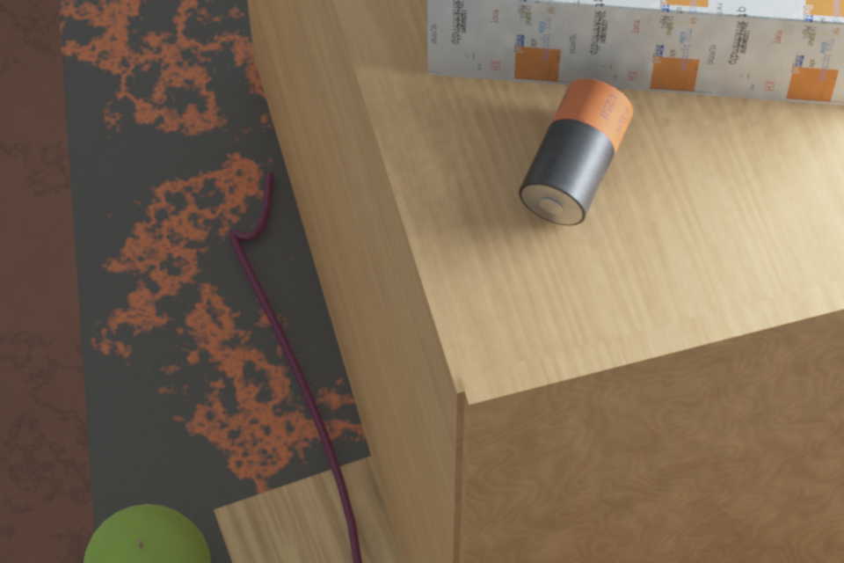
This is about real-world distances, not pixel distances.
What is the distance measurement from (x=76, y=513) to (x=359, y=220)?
122.2 centimetres

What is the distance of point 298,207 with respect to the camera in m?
1.663

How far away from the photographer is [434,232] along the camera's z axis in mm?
1113

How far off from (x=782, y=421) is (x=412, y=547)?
0.331 meters

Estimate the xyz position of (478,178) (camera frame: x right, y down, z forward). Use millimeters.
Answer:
(27, -48, 1127)

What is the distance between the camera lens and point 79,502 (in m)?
2.454

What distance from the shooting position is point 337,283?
1517 mm

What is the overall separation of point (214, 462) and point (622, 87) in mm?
532

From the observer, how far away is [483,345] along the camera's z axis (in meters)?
1.086

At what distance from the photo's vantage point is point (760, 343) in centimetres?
110.2

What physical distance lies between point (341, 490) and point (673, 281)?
0.507 meters

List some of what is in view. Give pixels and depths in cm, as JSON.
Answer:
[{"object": "battery", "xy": [576, 152], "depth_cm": 109.5}]

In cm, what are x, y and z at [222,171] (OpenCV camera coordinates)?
(-13.9, -7.6, 168.1)

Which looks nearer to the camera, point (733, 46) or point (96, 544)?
point (733, 46)

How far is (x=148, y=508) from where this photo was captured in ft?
4.904

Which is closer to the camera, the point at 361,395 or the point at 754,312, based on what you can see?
the point at 754,312

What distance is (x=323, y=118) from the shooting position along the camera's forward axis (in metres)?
1.350
